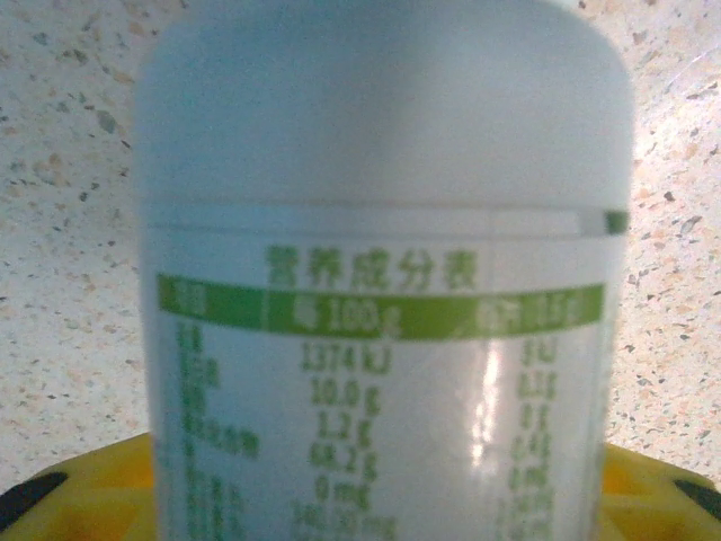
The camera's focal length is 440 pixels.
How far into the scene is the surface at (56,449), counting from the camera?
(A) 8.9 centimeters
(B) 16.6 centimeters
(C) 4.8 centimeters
(B)
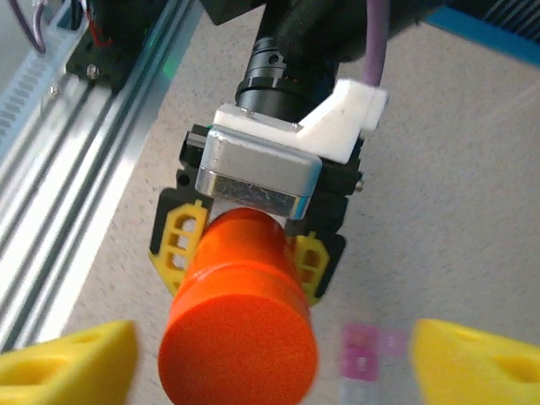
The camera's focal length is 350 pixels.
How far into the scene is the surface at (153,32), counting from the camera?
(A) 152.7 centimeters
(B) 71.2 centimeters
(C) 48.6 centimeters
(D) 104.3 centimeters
(C)
